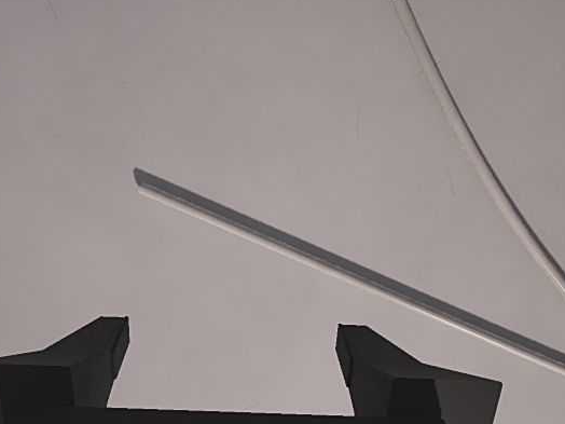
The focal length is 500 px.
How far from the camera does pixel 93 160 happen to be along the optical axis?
0.785 feet

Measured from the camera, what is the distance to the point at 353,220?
0.257 metres

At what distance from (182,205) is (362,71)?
105 mm

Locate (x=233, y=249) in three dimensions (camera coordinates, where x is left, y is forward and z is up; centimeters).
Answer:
(2.6, 25.8, -1.9)

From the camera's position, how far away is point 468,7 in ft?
0.757

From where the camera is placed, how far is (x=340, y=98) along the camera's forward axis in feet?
0.783

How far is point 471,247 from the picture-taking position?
0.872ft

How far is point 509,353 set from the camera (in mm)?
286

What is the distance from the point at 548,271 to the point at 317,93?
14.7 cm

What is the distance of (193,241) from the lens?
0.255 meters

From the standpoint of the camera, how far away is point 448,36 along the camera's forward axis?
0.234 meters

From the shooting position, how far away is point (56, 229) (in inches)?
9.78

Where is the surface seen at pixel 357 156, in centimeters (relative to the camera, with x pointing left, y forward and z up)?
(-3.5, 24.8, 2.7)

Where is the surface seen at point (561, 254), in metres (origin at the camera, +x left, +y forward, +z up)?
(-0.140, 0.270, -0.021)
